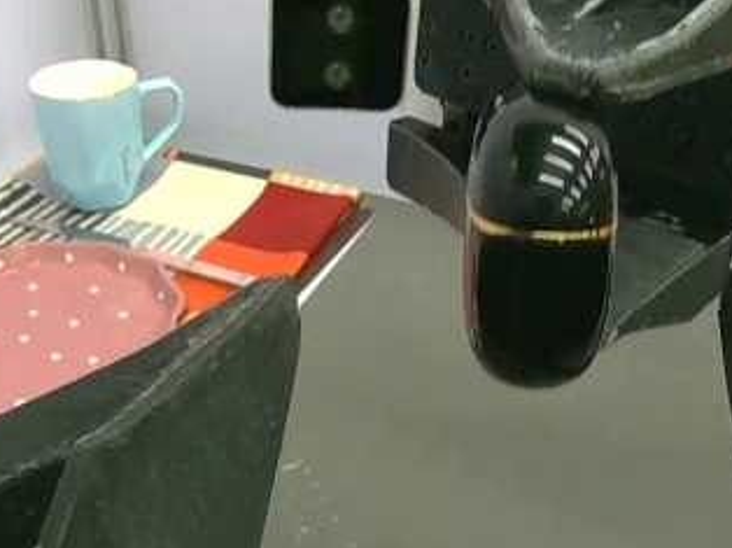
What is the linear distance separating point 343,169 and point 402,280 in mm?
226

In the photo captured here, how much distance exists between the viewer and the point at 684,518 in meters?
0.529

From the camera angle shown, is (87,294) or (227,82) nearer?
(87,294)

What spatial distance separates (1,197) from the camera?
835mm

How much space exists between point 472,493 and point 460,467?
0.022 meters

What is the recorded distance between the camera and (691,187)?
0.677 ft

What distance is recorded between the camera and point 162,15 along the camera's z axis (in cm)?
93.0

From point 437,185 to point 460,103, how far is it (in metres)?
0.025

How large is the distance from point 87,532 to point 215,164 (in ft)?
2.652

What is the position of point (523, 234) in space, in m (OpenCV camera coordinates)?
(0.022, -0.005, 0.124)

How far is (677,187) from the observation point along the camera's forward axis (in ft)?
0.686

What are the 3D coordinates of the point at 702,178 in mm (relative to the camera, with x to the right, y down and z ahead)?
(79, -22, 204)

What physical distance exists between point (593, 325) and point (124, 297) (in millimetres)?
604

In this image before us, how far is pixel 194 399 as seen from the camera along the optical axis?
110 millimetres

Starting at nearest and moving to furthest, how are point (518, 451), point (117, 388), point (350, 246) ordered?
point (117, 388) → point (518, 451) → point (350, 246)

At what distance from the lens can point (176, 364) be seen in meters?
0.111

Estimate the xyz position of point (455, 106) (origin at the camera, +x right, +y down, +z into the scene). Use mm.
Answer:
(25, -47, 249)

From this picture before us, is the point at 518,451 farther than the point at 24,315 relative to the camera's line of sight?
No

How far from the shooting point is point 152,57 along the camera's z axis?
96.3 centimetres

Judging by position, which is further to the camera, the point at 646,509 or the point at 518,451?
the point at 518,451

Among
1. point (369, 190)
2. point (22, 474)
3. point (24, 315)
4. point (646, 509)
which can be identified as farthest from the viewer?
point (369, 190)

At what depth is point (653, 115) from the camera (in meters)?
0.206

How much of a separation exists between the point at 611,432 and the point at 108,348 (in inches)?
13.43
